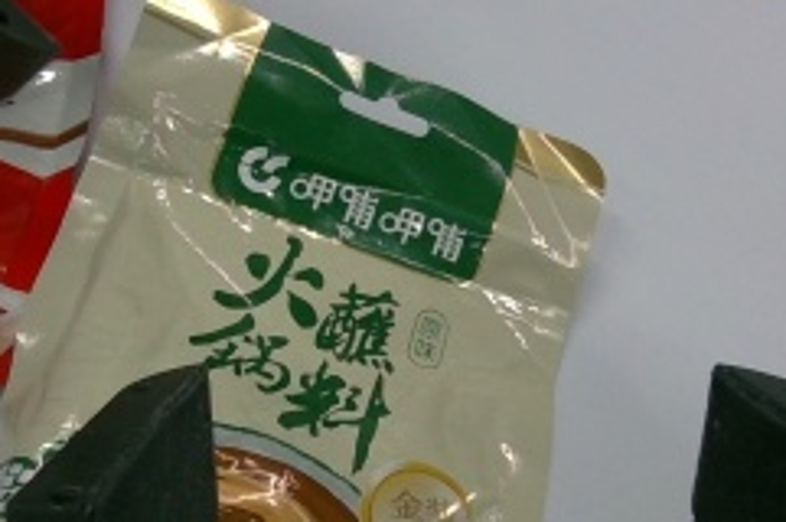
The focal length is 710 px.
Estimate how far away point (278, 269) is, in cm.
17.5
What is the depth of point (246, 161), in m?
0.181
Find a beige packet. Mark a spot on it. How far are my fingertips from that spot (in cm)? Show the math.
Where the fingertips would meet: pixel (452, 415), depth ≈ 11.2 cm
Beige packet: pixel (324, 239), depth ≈ 18.3 cm
Ahead = object depth - fingertip depth = 18.3 - 11.2 = 7.1 cm
Right of the fingertips ≈ -2.7 cm
Down from the fingertips ≈ -4.0 cm
Straight-line distance = √(ahead² + right² + down²) = √(7.1² + (-2.7)² + (-4.0)²) = 8.6 cm
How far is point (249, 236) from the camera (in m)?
0.178
